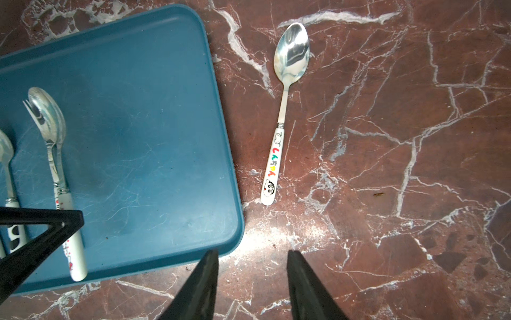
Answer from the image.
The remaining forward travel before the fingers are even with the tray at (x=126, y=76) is 6.6 in.
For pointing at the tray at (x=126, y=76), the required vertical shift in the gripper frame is up.
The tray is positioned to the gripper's left.
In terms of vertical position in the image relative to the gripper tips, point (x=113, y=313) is further down.
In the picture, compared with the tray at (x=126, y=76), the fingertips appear lower.
